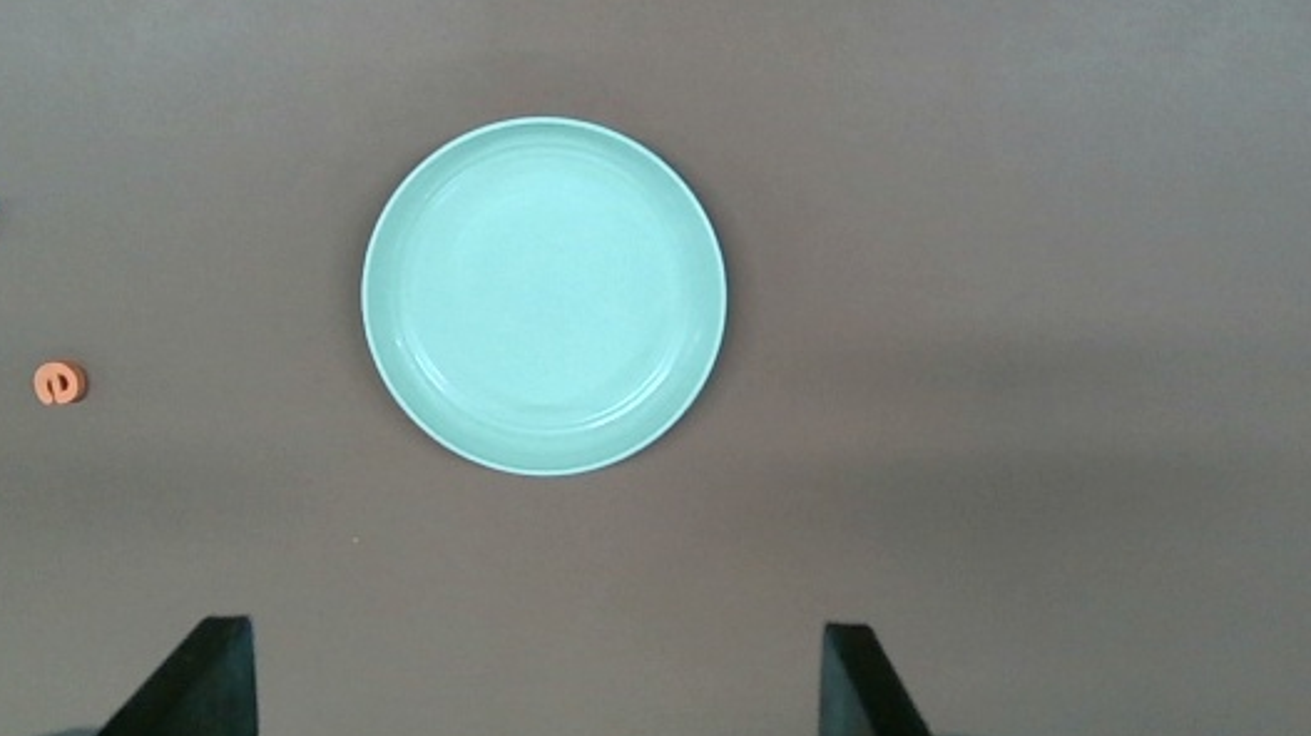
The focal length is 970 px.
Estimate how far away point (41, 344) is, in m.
0.556
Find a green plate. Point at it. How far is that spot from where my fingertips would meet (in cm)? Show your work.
Where the fingertips would meet: at (547, 645), depth ~ 16.4 cm
Green plate: at (546, 277), depth ~ 54.5 cm
Ahead = object depth - fingertip depth = 54.5 - 16.4 = 38.1 cm
Right of the fingertips ~ -2.6 cm
Down from the fingertips ~ -7.0 cm
Distance = sqrt(ahead**2 + right**2 + down**2) = sqrt(38.1**2 + (-2.6)**2 + (-7.0)**2) = 38.8 cm
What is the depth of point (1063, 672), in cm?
58.8
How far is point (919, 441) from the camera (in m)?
0.564
